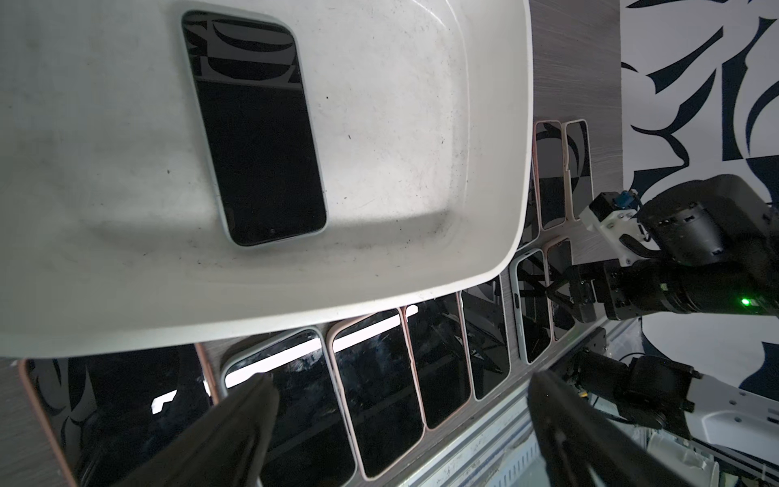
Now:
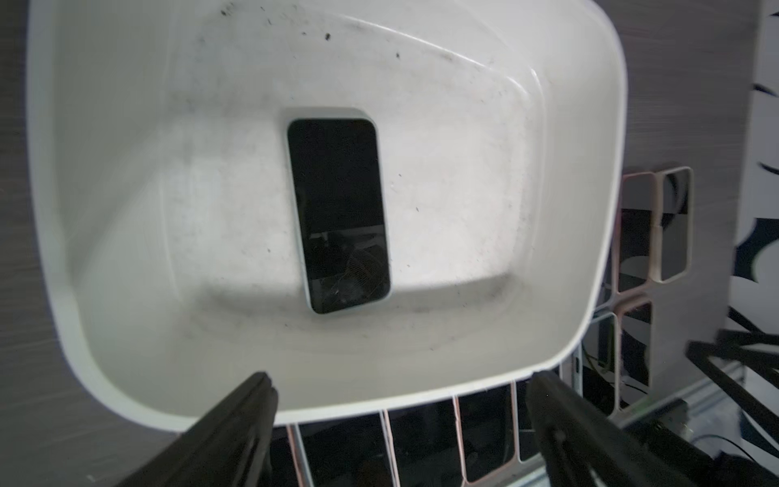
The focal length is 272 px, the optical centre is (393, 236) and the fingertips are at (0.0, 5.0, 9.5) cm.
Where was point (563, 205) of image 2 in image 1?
[489, 138]
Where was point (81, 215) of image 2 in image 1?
out of view
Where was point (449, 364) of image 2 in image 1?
[396, 283]
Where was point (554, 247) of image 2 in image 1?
[486, 179]
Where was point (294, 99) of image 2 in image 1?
out of view
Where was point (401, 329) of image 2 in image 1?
[342, 263]
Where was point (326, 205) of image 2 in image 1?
[241, 124]
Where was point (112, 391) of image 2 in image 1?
out of view
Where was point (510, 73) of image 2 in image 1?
[429, 7]
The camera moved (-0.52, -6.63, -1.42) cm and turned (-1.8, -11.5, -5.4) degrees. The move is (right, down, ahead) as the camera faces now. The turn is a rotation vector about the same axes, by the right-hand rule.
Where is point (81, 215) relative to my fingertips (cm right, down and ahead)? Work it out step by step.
In image 1: out of view, so can't triangulate
Depth by eye ≈ 12.6 cm
Right of the camera = (x - centre x) * depth / focal length = (81 - 393) * 12.6 / 272 = -14.5 cm
Down from the camera = (y - centre y) * depth / focal length = (215 - 236) * 12.6 / 272 = -1.0 cm
Offset = (right, down, depth) - fingertips = (-14.5, -1.0, 12.6) - (0.0, 5.0, 9.5) = (-14.5, -6.0, 3.1) cm
Is that point where the fingertips would close? no
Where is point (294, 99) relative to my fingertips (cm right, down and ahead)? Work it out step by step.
In image 1: out of view, so can't triangulate
Depth by eye ≈ 20.2 cm
Right of the camera ≈ -7.4 cm
Down from the camera ≈ -9.5 cm
Offset = (right, down, depth) - fingertips = (-7.4, -9.5, 20.2) - (0.0, 5.0, 9.5) = (-7.4, -14.5, 10.7) cm
Is that point where the fingertips would close? no
